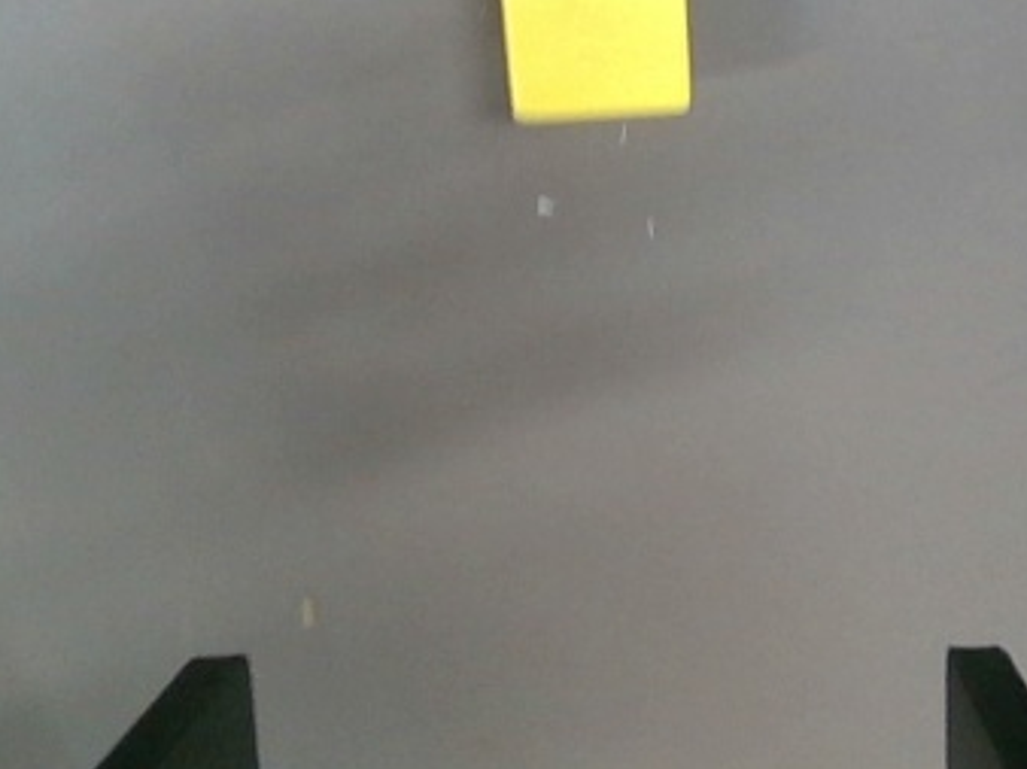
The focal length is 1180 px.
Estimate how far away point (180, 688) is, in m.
0.138
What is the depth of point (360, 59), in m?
0.365
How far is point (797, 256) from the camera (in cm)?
39.0
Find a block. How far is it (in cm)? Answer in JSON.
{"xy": [594, 22], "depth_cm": 33.1}
